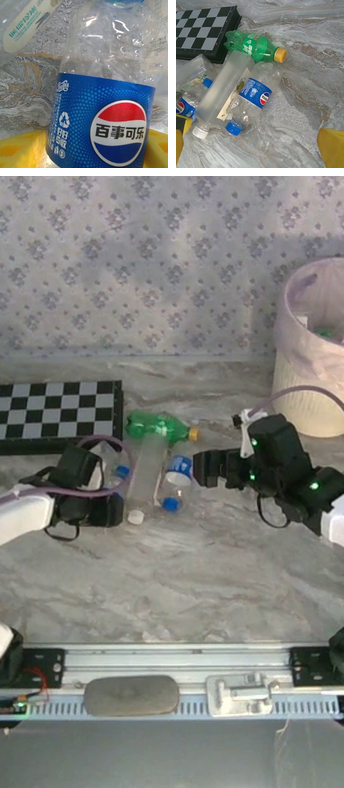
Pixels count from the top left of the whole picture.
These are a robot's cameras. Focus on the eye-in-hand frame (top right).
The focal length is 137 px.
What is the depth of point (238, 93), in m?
0.275
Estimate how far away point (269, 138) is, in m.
0.270
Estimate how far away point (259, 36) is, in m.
0.304
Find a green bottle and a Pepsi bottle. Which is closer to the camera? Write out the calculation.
Green bottle: pixel (253, 45), depth ≈ 30.0 cm
Pepsi bottle: pixel (255, 92), depth ≈ 25.7 cm
Comparison: 25.7 < 30.0
Closer to the camera: Pepsi bottle
